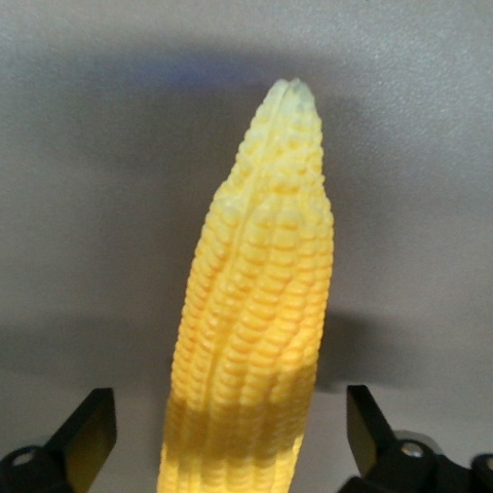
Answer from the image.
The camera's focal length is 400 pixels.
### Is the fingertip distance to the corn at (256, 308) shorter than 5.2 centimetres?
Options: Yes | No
No

